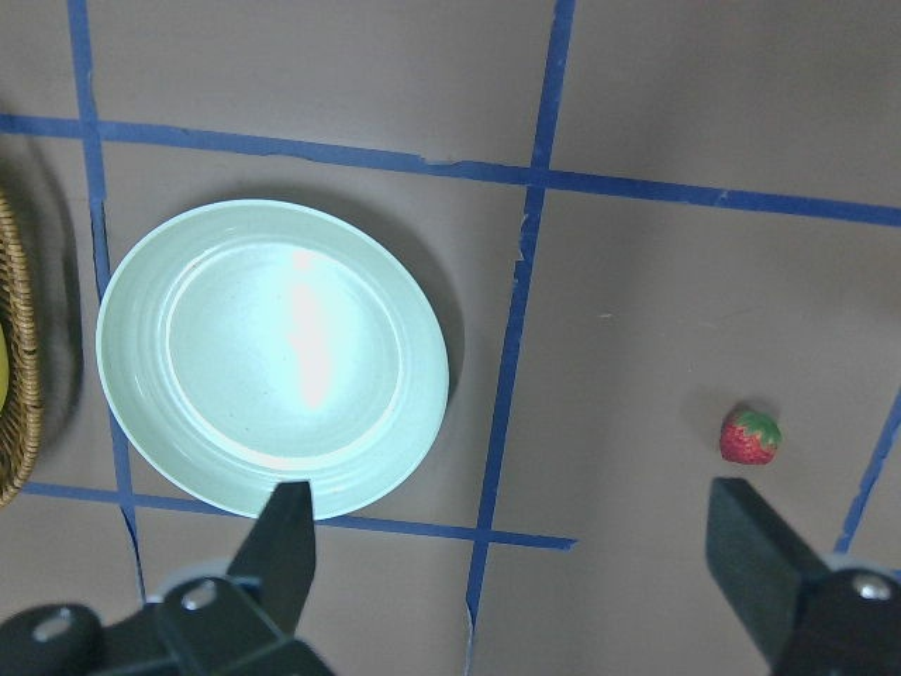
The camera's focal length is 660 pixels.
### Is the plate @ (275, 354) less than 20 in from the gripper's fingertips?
Yes

